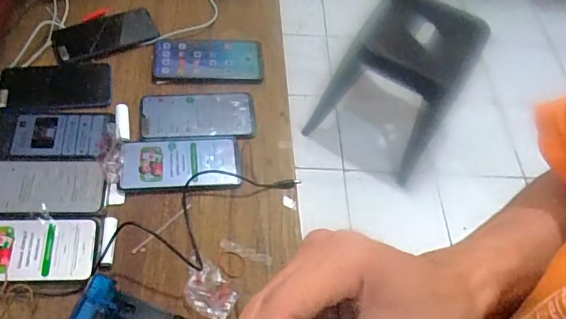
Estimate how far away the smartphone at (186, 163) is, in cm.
62.6
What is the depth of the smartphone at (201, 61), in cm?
72.5
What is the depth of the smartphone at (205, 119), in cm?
67.6
